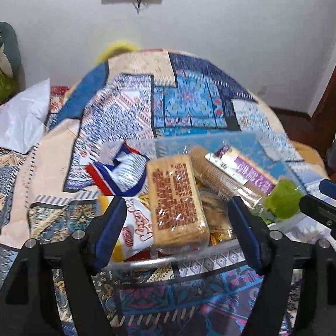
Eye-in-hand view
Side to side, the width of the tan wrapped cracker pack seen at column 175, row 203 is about 3.9 centimetres.
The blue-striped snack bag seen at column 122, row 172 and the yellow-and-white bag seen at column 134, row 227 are 6.0 centimetres apart.
